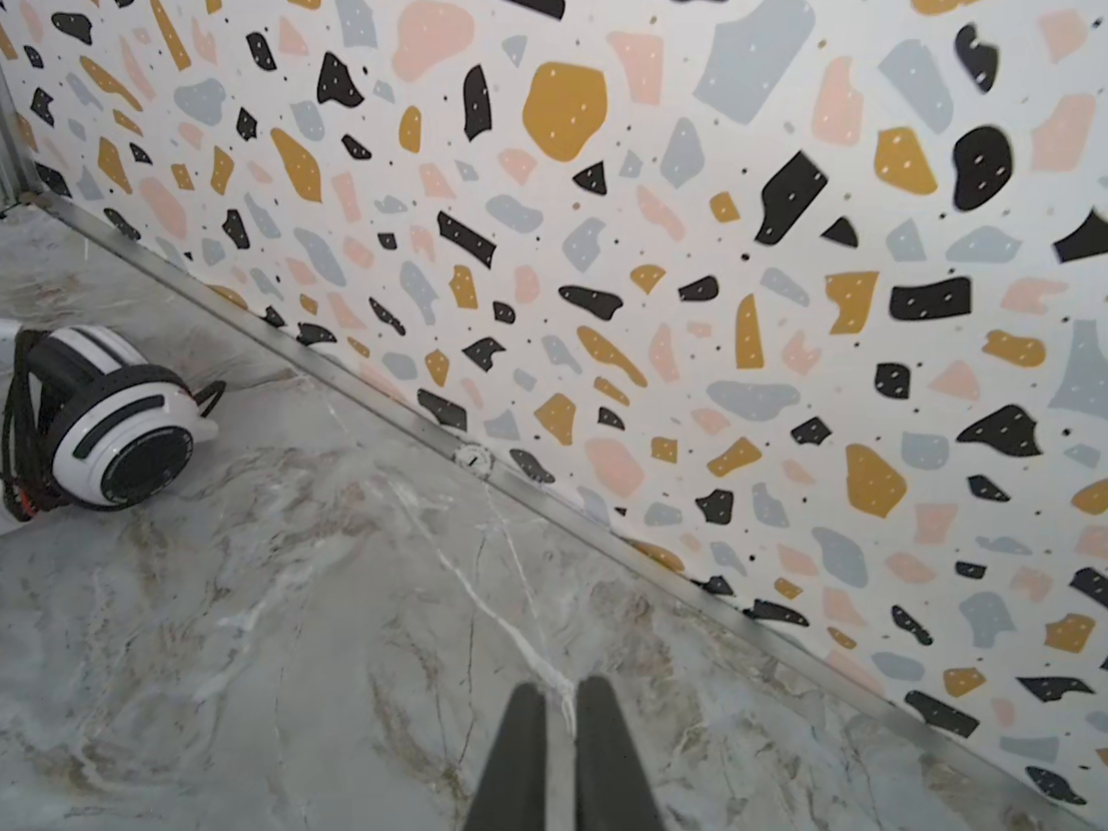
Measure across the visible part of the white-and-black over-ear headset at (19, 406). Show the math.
Real size ≈ 14.4 cm
Edge pixels: (19, 324), (19, 525)
Size in pixels = 525 − 324 = 201 px
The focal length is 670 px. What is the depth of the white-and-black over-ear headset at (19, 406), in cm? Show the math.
Depth = focal length × real size / size in pixels = 670 × 14.4 / 201 = 48.0 cm
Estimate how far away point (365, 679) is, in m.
0.485
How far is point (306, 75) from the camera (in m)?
0.501
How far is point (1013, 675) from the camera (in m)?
0.514
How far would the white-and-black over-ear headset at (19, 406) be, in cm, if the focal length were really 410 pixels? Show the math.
Depth = focal length × real size / size in pixels = 410 × 14.4 / 201 = 29.4 cm
